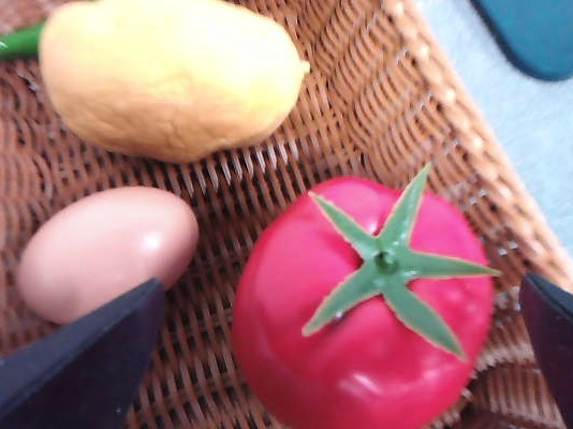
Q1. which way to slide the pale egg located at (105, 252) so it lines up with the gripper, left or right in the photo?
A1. right

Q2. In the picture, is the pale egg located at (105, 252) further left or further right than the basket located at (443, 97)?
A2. left

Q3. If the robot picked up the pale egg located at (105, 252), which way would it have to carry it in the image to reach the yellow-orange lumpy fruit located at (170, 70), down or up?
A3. up

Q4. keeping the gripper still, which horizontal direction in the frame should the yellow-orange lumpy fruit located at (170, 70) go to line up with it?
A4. right

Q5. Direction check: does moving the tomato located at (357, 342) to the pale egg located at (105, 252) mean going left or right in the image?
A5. left

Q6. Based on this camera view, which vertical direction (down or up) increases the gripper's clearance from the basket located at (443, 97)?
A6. down

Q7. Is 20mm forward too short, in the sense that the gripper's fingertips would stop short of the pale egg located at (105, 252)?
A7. Yes

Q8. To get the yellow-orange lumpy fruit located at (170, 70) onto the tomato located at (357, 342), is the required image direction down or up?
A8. down

